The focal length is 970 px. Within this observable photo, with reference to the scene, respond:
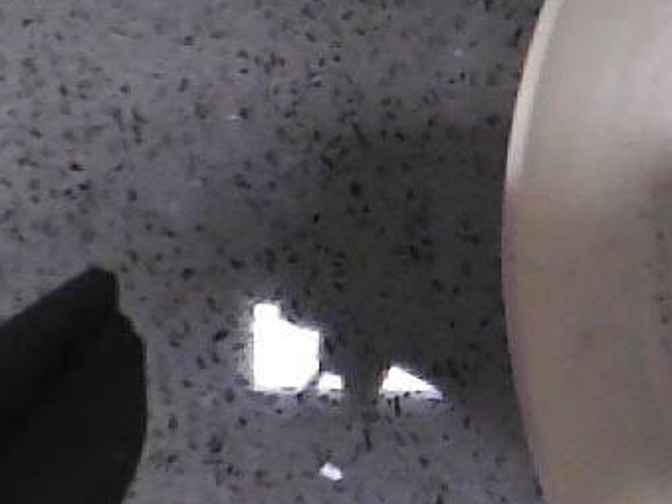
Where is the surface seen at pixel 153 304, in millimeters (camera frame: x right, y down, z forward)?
(-35, 10, 196)

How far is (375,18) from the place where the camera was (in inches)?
7.19

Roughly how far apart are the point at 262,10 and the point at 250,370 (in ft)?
0.23

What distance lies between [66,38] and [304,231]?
6.1cm

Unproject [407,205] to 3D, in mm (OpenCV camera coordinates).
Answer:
(13, -9, 184)

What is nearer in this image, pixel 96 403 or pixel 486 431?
pixel 96 403

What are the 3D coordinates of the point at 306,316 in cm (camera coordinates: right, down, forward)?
(-0.5, 1.2, 19.0)

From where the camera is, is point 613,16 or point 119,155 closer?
point 613,16

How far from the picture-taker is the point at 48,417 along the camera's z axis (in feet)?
0.30

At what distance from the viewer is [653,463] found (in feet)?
0.55

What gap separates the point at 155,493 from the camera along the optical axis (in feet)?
0.65

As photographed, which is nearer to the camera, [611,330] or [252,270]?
[611,330]

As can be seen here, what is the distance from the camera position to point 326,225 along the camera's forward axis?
0.19 m

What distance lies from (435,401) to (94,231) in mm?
74

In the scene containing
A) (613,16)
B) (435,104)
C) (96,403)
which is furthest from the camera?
(435,104)

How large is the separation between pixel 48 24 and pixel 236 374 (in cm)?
7.8

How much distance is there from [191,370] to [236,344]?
10mm

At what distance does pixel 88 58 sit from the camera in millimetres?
195

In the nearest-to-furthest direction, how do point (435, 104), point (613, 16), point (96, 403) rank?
1. point (96, 403)
2. point (613, 16)
3. point (435, 104)

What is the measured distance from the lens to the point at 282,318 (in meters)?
0.19

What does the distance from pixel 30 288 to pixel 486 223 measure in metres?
0.09

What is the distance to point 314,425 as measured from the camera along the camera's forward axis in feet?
0.63

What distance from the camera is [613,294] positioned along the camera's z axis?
171 millimetres
